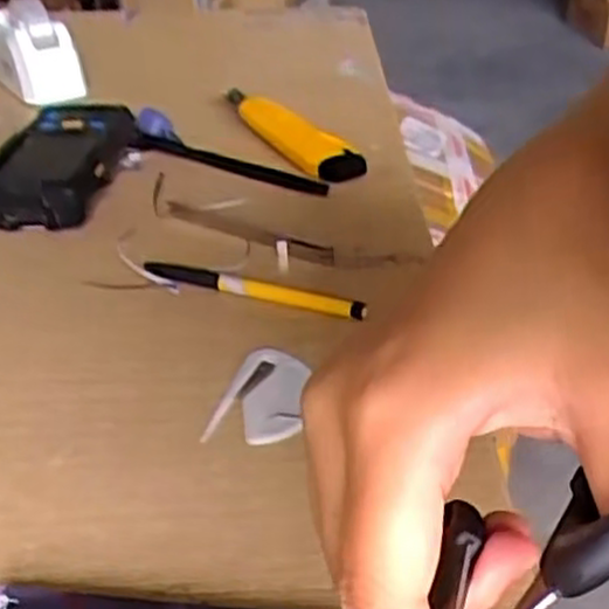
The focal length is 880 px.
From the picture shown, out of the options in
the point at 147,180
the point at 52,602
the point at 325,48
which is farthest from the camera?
the point at 325,48

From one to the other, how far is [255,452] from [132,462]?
54 millimetres

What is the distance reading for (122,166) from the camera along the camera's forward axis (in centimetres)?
67.4

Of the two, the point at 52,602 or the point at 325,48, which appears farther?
the point at 325,48

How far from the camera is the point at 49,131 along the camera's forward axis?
65.5 centimetres

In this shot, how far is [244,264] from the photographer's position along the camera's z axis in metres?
0.540

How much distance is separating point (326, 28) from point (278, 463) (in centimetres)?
68.5

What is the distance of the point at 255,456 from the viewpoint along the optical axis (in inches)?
15.67

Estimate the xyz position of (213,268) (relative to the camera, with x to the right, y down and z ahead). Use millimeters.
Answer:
(-54, -21, 538)

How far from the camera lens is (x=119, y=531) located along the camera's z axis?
0.362 metres

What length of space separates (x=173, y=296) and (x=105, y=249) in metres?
0.074

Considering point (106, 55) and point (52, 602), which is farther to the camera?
point (106, 55)

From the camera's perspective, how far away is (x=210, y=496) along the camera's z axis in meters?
0.377

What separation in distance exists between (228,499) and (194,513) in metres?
0.016

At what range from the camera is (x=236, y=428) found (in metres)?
0.413

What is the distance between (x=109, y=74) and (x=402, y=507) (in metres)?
0.971

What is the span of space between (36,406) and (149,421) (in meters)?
0.056

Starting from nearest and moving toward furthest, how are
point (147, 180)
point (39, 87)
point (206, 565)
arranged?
point (206, 565) < point (147, 180) < point (39, 87)

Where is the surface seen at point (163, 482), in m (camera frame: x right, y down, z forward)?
(-0.062, 0.077, 0.385)

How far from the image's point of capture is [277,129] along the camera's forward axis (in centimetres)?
69.8

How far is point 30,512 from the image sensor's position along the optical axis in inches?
14.71

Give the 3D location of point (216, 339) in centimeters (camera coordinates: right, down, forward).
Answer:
(-4.7, 1.9, 48.3)

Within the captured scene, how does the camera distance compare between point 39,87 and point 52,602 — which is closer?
point 52,602
